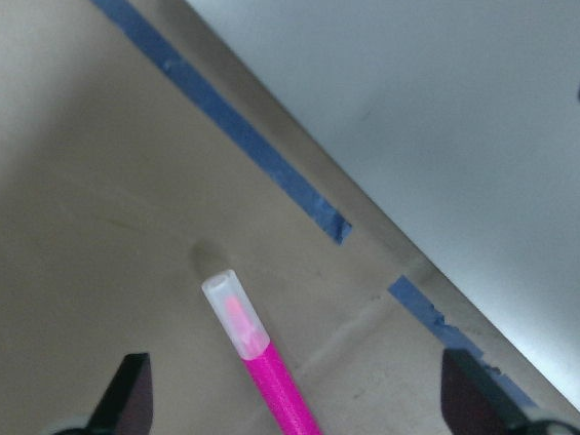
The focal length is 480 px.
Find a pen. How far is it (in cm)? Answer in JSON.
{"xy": [260, 357], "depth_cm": 20.4}
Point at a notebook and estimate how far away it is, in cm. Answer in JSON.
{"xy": [439, 97], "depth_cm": 19.0}
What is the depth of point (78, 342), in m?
0.21
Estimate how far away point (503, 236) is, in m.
0.20
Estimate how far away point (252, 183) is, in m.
0.20
